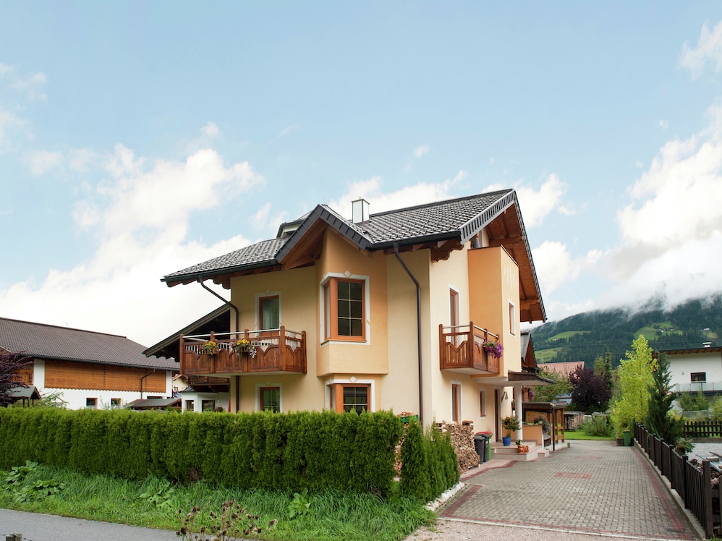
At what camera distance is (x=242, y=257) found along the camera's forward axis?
2028cm

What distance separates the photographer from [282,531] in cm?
1035

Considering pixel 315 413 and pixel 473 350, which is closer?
pixel 315 413

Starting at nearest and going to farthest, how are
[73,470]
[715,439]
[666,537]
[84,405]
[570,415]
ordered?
[666,537] < [73,470] < [715,439] < [84,405] < [570,415]

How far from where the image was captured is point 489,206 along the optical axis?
18.3m

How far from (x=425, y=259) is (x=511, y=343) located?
260 inches

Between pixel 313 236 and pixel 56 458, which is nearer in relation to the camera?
pixel 56 458

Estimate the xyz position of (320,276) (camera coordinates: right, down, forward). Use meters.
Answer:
(-1.11, 0.17, 17.83)

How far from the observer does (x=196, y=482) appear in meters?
12.7

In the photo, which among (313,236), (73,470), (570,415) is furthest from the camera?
(570,415)

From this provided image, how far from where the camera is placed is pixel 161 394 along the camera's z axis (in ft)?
155

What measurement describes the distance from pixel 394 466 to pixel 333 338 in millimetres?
5788

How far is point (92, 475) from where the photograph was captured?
45.9 ft

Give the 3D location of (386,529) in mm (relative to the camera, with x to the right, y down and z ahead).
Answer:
(409, 4119, 10179)

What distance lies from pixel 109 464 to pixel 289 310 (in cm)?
677

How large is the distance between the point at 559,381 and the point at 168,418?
4629 cm

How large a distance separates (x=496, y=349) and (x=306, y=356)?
5436 millimetres

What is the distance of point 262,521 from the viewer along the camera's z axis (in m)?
10.8

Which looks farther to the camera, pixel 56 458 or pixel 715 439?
pixel 715 439

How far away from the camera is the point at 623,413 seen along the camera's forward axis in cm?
3407

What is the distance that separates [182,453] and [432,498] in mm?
5007

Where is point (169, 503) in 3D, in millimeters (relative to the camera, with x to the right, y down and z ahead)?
(-3566, 4350, 11970)

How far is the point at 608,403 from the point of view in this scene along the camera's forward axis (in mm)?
54927
